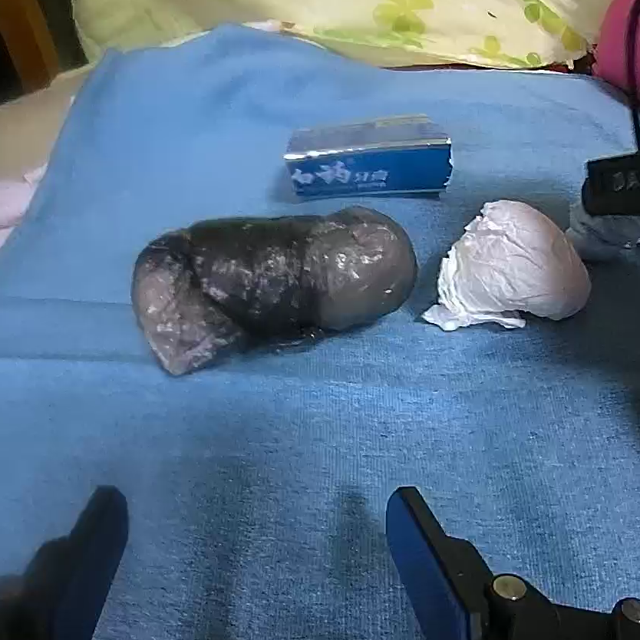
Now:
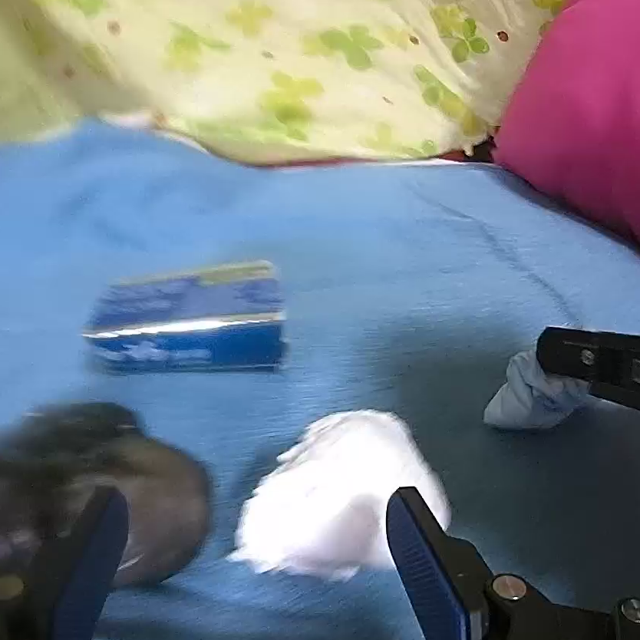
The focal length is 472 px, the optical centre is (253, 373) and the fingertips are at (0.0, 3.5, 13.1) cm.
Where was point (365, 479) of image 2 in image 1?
[529, 245]
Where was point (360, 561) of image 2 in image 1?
[531, 312]
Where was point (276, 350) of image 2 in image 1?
[444, 174]
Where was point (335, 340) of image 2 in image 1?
[482, 181]
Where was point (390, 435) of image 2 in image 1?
[541, 219]
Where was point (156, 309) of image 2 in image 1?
[342, 140]
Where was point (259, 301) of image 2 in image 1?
[430, 133]
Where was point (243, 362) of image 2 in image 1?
[413, 187]
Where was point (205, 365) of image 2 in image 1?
[381, 189]
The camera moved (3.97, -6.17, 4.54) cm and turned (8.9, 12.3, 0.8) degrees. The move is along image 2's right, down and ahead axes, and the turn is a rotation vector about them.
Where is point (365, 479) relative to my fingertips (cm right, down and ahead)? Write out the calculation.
Match in image 1: (529, 245)
Lens distortion: too large to triangulate
Estimated depth ≈ 14.1 cm
Right of the camera ≈ 3.5 cm
Down from the camera ≈ 3.3 cm
From the fingertips = (right, down, depth) - fingertips = (3.5, 3.3, 14.1) - (0.0, 3.5, 13.1) = (3.5, -0.2, 1.0) cm
Between the fingers? maybe
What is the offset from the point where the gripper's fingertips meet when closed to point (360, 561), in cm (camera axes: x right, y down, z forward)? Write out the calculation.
Match in image 1: (531, 312)
Lens distortion: too large to triangulate
Estimated depth ≈ 14.1 cm
Right of the camera ≈ 3.4 cm
Down from the camera ≈ 6.0 cm
From the fingertips = (right, down, depth) - fingertips = (3.4, 6.0, 14.1) - (0.0, 3.5, 13.1) = (3.4, 2.5, 1.0) cm
Between the fingers? no
